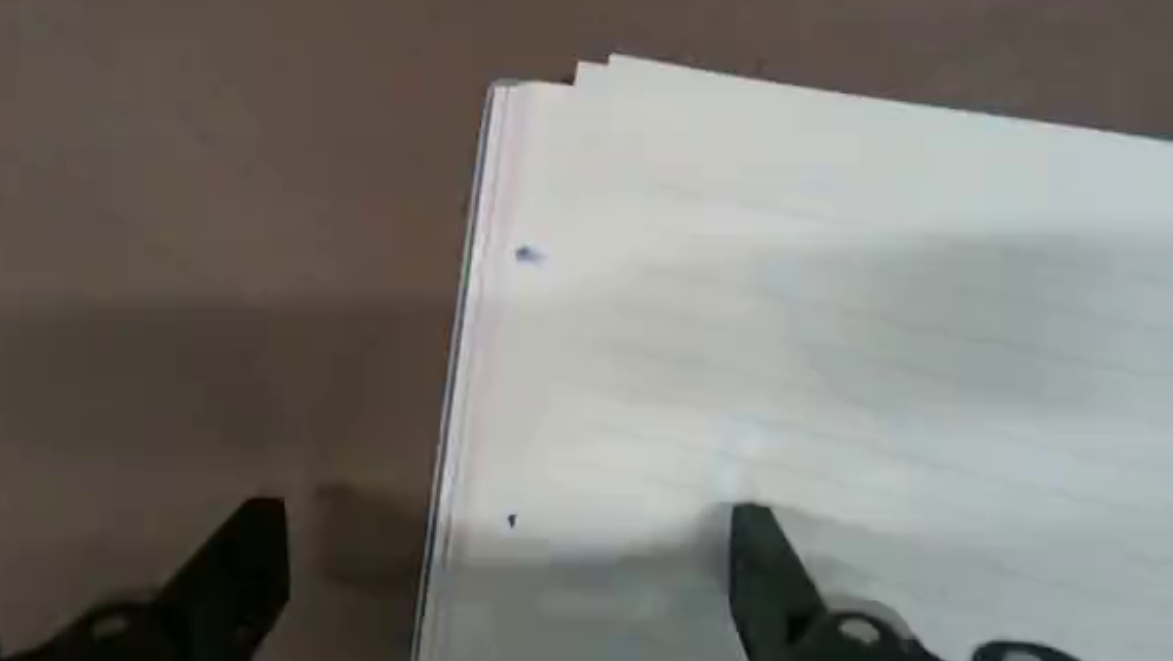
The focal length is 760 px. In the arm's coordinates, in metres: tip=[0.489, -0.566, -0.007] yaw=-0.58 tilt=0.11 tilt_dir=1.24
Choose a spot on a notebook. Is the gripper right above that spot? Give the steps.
Notebook: at (881, 320)
Spot straight below the gripper: (512, 513)
Error right in the image ≈ 0.070 m
Error up in the image ≈ 0.040 m
Image right, in the arm's axes = (cos(yaw), sin(yaw)) = (cos(-0.58), sin(-0.58)) = (0.836, -0.548)
Image up, in the arm's axes = (-sin(yaw), cos(yaw)) = (0.548, 0.836)
Move = error right × image right + error up × image up = 0.070 × (0.836, -0.548) + 0.040 × (0.548, 0.836) = (0.080, -0.005) m
Target = tip + move = (0.489, -0.566) + (0.080, -0.005) = (0.569, -0.571) m
Length of the move = √(0.080² + (-0.005)²) = 0.080 m
Lined up (within 0.02 m)? 0.080 ≥ 0.02, so no
